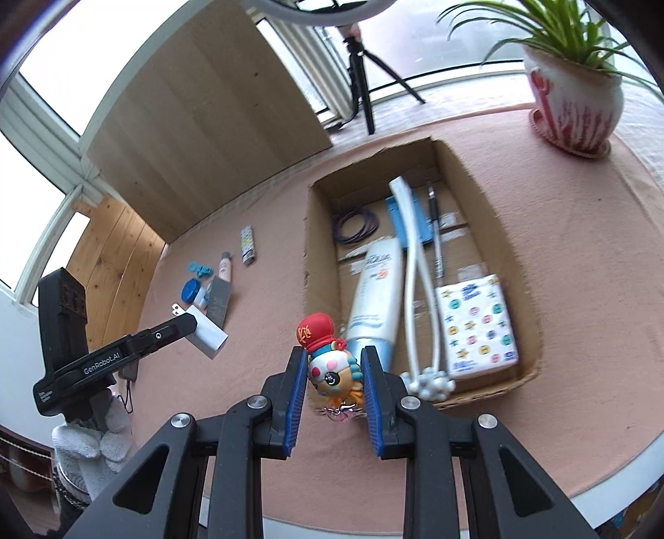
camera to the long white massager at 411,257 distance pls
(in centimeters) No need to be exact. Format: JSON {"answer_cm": 21}
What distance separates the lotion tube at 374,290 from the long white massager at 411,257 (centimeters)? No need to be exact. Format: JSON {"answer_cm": 4}
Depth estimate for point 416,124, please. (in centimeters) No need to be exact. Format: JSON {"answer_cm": 37}
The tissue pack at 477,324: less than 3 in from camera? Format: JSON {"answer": false}
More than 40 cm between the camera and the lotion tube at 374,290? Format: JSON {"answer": false}
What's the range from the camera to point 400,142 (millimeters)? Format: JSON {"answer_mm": 357}
